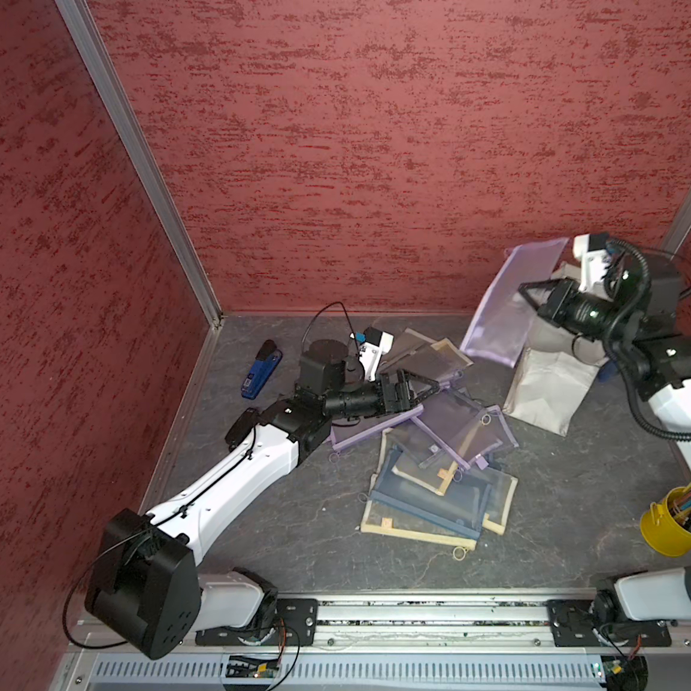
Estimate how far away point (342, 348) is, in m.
0.630
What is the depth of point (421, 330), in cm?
119.1
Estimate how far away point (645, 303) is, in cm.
50.5
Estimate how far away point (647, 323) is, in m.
0.523
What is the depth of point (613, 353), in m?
0.529
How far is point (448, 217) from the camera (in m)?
1.014
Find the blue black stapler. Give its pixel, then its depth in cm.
(268, 354), 108.1 cm
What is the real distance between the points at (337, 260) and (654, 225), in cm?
78.1
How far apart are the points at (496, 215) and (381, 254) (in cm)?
29.6
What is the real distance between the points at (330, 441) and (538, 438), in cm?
47.5
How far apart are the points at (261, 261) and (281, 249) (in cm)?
6.8
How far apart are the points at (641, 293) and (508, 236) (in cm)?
59.6
